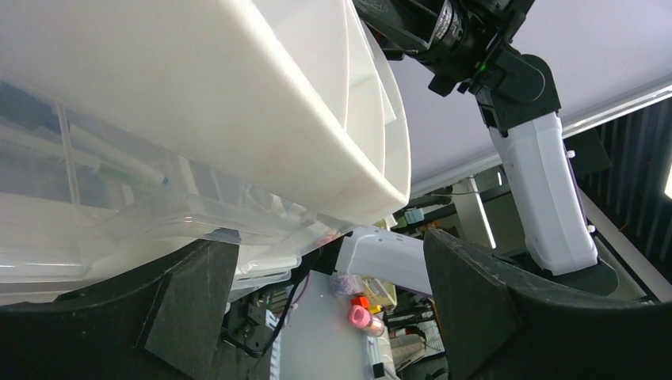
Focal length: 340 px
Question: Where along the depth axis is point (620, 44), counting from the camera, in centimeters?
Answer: 65.0cm.

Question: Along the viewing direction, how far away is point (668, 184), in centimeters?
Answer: 272.1cm.

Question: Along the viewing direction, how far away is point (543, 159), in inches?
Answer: 13.6in.

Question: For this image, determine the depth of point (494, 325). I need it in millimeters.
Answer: 84mm.

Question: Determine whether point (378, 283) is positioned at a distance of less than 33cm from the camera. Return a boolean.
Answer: False

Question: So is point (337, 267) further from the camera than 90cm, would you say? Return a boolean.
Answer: False

